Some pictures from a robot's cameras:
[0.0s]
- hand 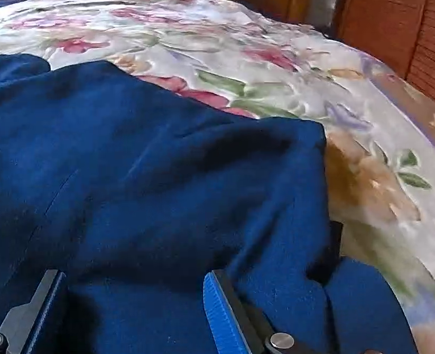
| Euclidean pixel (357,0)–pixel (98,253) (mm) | 1503 |
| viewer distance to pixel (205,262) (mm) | 129 |
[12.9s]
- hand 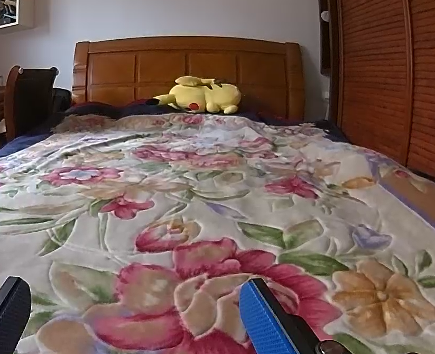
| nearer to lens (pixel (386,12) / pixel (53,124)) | pixel (386,12) |
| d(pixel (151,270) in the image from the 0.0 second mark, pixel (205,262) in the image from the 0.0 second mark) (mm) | 23 |
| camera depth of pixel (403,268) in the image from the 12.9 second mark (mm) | 303 |
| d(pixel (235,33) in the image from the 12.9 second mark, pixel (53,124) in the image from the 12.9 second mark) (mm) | 1196 |
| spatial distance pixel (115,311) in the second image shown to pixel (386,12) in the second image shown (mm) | 1299 |
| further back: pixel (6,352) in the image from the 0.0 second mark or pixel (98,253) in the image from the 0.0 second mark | pixel (98,253) in the image from the 0.0 second mark |
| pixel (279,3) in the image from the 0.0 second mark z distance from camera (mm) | 1636 |
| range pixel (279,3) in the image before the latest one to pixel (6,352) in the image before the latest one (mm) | 1924 |
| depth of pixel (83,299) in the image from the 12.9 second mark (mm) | 226 |
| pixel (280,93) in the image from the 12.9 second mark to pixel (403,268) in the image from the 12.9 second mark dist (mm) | 1694 |
